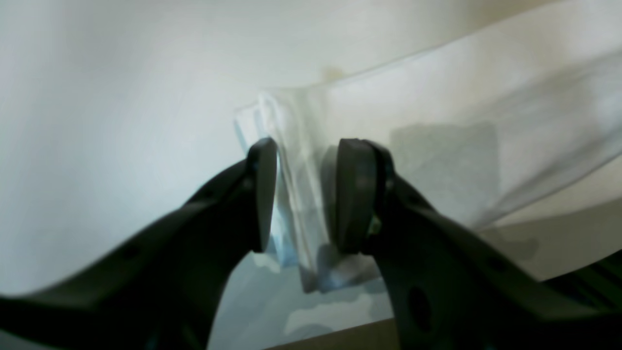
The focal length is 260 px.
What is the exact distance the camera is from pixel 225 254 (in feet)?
0.274

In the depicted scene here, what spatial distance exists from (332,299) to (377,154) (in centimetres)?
12.8

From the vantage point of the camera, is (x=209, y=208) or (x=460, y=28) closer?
(x=209, y=208)

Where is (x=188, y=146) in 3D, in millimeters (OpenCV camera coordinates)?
(-77, -19, 159)

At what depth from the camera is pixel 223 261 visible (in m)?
0.083

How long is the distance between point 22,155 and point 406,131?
23.5 centimetres

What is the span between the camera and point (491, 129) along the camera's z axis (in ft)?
0.503

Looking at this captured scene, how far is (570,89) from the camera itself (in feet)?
0.482

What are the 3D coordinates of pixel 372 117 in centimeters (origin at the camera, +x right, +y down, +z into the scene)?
(3.2, -3.4, 14.9)

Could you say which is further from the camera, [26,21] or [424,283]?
[26,21]

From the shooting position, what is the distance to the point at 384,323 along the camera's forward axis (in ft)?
0.601

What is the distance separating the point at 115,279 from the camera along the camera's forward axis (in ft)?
0.166

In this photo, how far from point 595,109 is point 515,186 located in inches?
2.41

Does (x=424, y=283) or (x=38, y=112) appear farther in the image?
(x=38, y=112)

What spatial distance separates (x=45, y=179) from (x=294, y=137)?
16.2cm

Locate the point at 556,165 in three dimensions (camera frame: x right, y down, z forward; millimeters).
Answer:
(144, -8, 156)

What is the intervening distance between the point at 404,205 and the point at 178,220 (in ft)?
0.210

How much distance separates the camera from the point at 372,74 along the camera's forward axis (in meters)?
0.148

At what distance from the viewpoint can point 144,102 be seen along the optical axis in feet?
0.502

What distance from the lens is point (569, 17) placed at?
0.138m

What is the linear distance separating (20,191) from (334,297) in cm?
21.6
